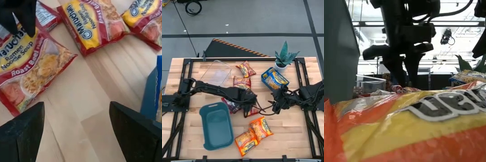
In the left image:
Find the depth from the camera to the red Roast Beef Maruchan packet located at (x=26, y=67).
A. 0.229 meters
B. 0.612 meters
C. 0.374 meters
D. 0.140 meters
A.

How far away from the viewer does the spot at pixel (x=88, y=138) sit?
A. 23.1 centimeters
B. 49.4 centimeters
A.

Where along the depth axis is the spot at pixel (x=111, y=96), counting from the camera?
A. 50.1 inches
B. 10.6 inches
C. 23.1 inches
B.

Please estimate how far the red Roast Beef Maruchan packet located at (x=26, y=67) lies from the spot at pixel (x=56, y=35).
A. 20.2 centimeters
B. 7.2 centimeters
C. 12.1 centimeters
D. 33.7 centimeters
C.

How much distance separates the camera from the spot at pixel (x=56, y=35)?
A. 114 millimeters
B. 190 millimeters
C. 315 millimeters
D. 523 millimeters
C.

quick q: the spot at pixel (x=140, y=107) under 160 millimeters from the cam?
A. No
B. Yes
A.

